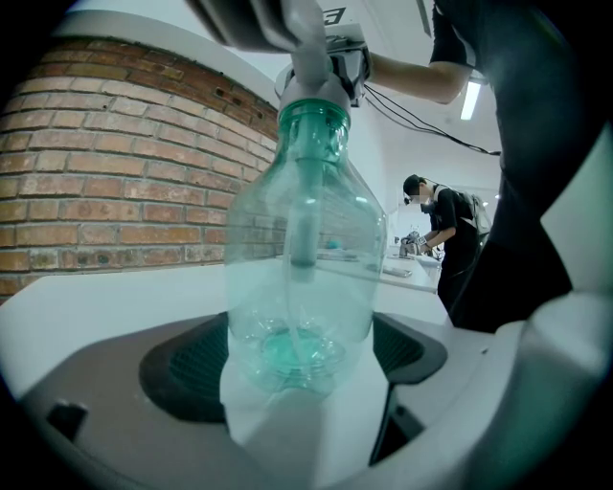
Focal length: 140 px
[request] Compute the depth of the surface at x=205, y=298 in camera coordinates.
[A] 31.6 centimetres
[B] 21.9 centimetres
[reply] [B] 21.9 centimetres
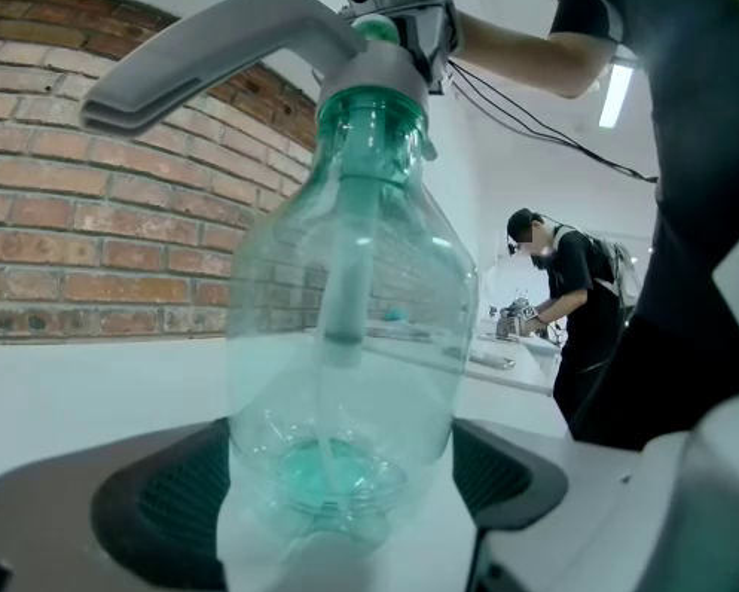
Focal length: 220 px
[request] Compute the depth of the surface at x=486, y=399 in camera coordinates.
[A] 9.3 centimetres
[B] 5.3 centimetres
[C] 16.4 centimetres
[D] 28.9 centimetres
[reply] [D] 28.9 centimetres
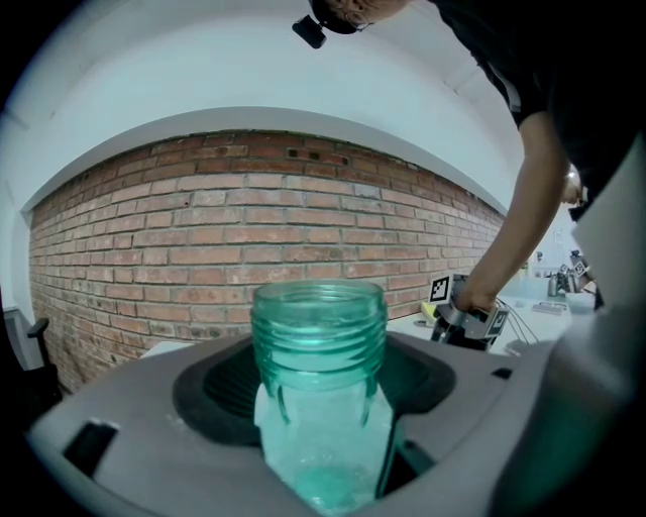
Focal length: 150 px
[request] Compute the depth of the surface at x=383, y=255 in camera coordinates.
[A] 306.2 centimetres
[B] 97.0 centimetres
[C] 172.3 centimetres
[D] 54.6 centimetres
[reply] [D] 54.6 centimetres
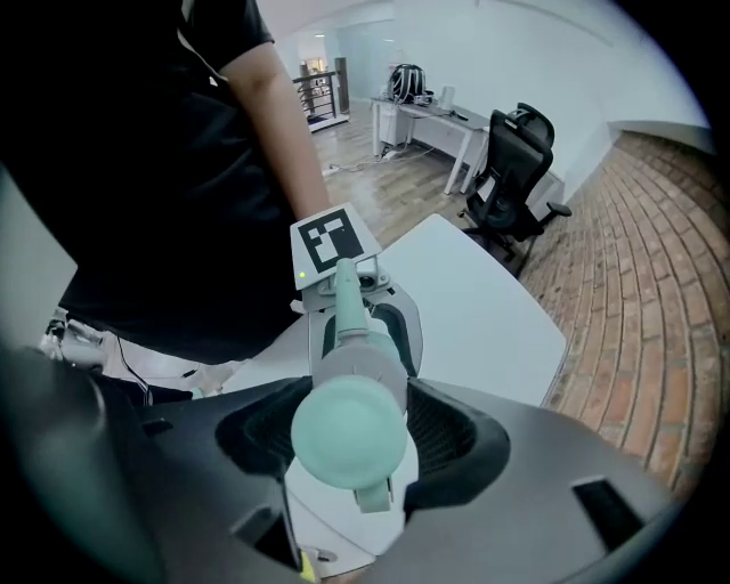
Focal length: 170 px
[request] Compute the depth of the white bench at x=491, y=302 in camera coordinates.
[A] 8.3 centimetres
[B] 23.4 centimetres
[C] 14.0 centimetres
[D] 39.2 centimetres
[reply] [D] 39.2 centimetres
